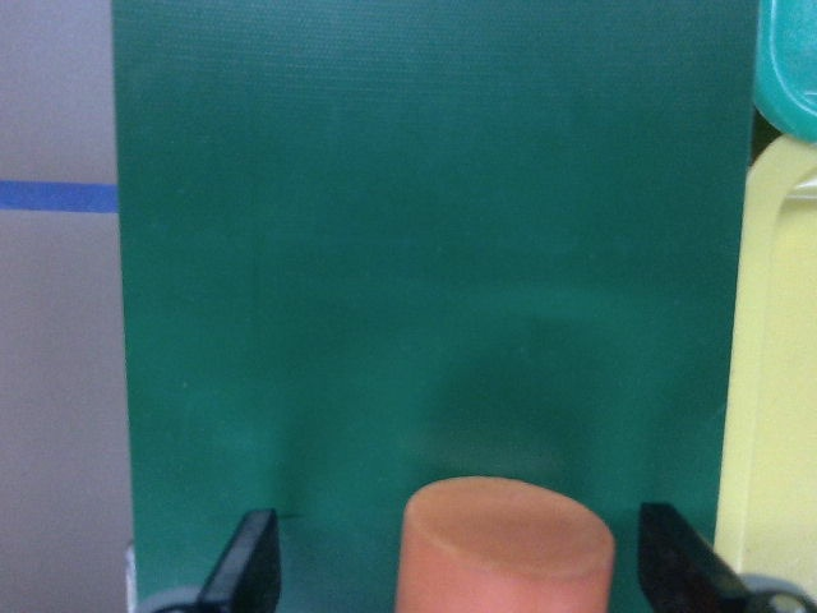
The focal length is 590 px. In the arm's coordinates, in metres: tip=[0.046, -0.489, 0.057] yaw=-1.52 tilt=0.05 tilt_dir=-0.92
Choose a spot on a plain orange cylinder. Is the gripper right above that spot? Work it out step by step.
Plain orange cylinder: pixel (492, 543)
Going straight down, the gripper lands at: (454, 520)
Gap right in the image ≈ 0.004 m
Gap up in the image ≈ 0.009 m, after correcting for the viewing angle (in raw pixels, the point is below the landing spot)
Image right, in the arm's axes = (cos(yaw), sin(yaw)) = (cos(-1.52), sin(-1.52)) = (0.051, -0.999)
Image up, in the arm's axes = (-sin(yaw), cos(yaw)) = (0.999, 0.051)
Move = gap right * image right + gap up * image up = 0.004 * (0.051, -0.999) + 0.009 * (0.999, 0.051) = (0.009, -0.004) m
New position = tip + move = (0.046, -0.489) + (0.009, -0.004) = (0.055, -0.493) m
Length of the move = sqrt(0.009^2 + (-0.004)^2) = 0.010 m
Lined up (within 0.02 m)? 0.010 < 0.02, so yes
